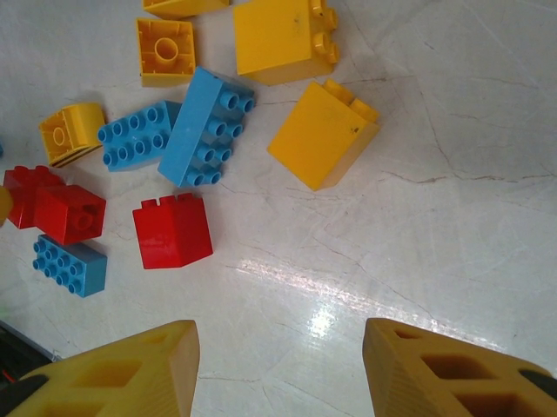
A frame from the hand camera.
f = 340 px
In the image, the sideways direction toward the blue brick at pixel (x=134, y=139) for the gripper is left.
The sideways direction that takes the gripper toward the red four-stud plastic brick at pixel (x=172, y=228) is left.
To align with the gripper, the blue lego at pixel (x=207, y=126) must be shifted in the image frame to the right.
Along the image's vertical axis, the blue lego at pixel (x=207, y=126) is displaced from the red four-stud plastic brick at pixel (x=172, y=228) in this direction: up.
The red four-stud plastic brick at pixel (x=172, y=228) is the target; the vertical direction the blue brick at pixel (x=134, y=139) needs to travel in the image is down.
